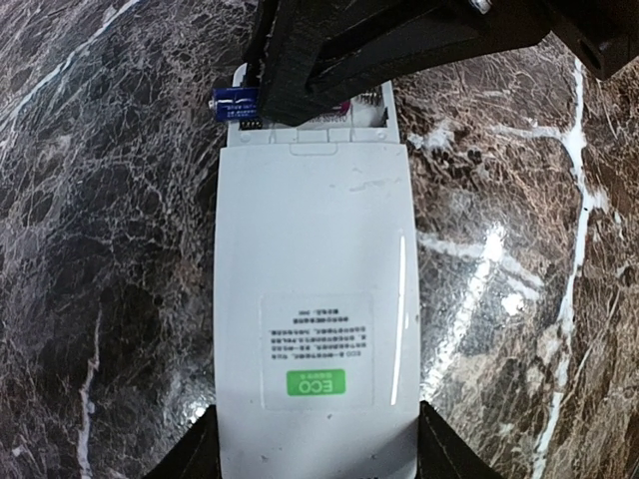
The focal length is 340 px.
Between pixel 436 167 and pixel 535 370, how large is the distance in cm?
8.1

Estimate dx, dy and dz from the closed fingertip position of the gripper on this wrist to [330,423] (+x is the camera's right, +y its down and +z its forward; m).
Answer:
(0.003, -0.007, -0.013)

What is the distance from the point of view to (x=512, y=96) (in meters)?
0.12

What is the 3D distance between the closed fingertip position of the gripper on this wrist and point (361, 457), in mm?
19

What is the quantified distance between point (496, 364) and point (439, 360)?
22 millimetres

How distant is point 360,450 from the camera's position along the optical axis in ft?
0.25

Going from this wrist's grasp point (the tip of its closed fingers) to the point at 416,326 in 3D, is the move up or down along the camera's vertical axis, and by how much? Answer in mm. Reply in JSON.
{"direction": "up", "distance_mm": 32}

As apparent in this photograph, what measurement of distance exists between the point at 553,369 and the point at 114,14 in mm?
248

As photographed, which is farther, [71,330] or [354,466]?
[71,330]

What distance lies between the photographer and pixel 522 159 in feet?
0.36

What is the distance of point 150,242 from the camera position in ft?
0.35

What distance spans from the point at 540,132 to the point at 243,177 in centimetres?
11.7

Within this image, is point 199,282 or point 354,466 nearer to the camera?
point 354,466

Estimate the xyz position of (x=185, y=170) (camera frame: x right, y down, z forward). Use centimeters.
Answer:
(-4.3, -2.4, 11.0)

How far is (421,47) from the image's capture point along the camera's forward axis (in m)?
0.07

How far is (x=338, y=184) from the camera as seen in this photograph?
3.62 inches

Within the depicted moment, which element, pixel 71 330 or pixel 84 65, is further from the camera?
pixel 84 65

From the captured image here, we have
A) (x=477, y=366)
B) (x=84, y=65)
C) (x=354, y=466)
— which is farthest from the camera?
(x=84, y=65)

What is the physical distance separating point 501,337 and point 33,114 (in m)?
0.22

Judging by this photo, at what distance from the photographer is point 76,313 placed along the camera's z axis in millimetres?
102

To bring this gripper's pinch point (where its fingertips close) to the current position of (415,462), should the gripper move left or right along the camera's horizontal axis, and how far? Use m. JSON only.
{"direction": "right", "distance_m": 0.026}

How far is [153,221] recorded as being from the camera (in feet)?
0.35

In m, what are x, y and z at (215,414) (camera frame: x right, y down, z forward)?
(-0.027, 0.049, 0.086)

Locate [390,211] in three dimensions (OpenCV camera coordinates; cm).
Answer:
(2.2, -0.8, 9.0)

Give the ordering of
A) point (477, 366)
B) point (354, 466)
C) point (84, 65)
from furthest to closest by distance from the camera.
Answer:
point (84, 65) → point (477, 366) → point (354, 466)

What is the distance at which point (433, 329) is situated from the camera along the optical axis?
0.330 feet

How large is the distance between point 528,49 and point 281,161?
0.433 ft
